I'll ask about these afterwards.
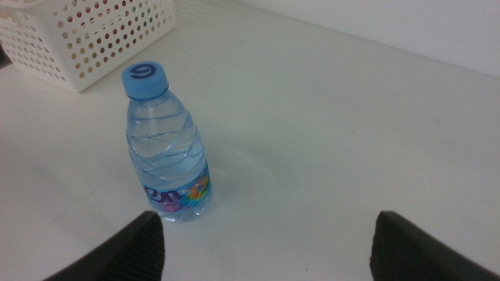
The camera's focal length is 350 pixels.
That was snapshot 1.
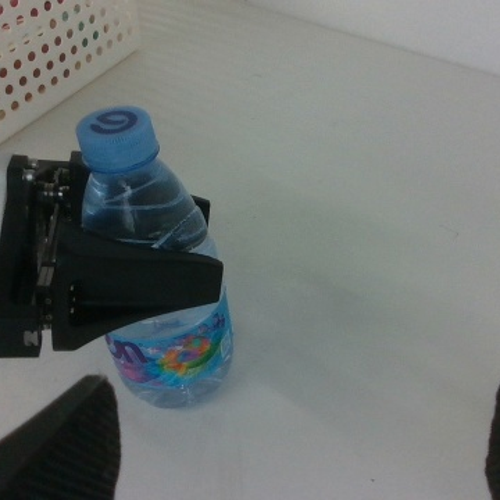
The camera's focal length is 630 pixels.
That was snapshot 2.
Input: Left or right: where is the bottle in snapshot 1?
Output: Left.
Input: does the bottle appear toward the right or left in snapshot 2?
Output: Left.
